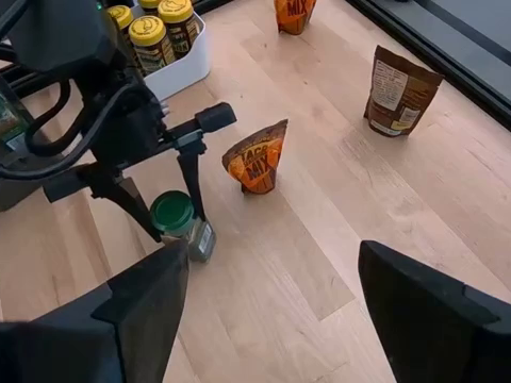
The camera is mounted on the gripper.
| range to the brown packet at column 406, row 84 from gripper tips (inches) | 14 |
| lateral correction for the green-lidded jar at column 171, row 209 | left |
| fingertip plane to the green-lidded jar at column 171, row 209 (inches) | 8 |
